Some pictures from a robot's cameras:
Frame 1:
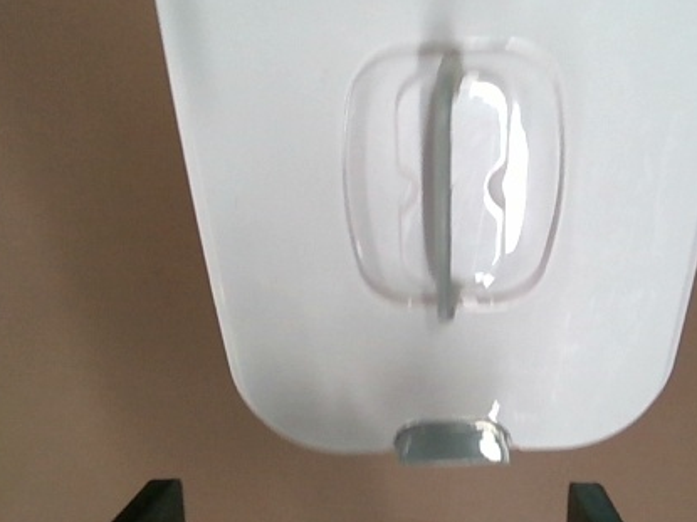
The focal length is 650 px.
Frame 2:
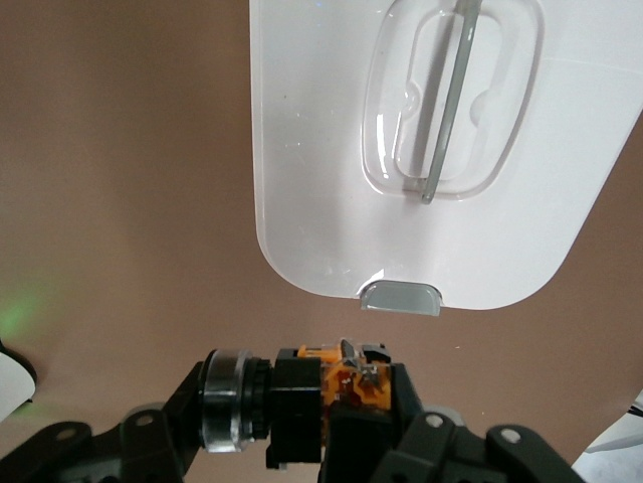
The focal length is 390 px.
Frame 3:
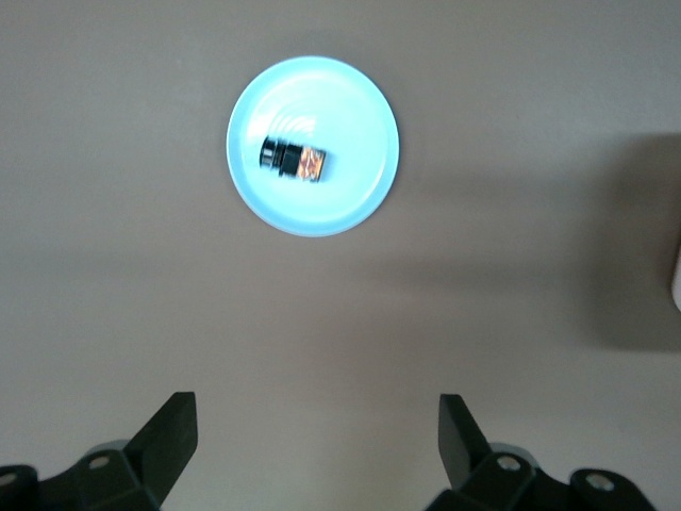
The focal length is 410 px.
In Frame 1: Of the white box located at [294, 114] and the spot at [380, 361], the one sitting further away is the spot at [380, 361].
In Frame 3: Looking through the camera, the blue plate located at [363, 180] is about 18 inches away.
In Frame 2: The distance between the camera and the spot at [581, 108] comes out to 9 inches.
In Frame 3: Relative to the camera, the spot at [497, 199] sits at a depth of 18 inches.
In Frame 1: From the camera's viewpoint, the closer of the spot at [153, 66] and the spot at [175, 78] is the spot at [175, 78].
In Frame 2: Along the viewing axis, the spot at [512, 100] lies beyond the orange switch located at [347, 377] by 4 inches.
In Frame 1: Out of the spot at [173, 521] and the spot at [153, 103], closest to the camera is the spot at [173, 521].
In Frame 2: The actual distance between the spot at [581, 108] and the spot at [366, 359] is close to 8 inches.
